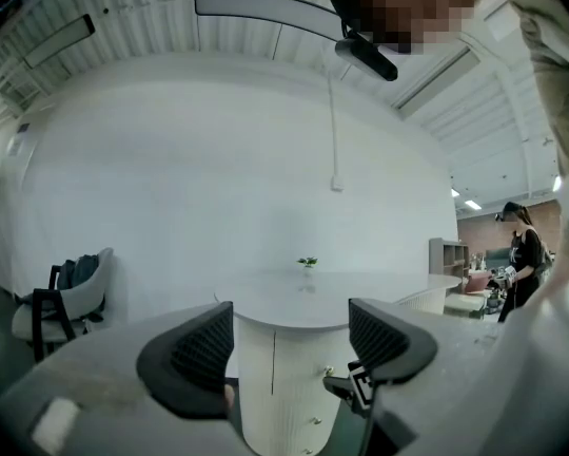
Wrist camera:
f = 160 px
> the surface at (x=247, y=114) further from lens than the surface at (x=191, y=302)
Yes
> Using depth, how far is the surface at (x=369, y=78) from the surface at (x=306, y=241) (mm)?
1716 mm
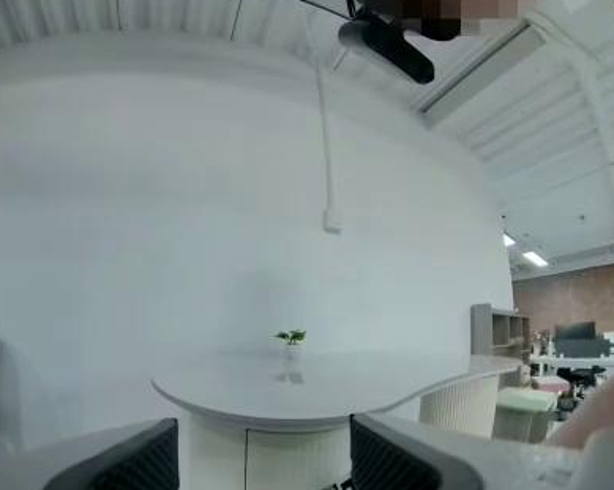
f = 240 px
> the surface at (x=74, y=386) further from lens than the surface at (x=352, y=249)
No
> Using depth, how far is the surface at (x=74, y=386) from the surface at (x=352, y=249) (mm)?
1213 mm
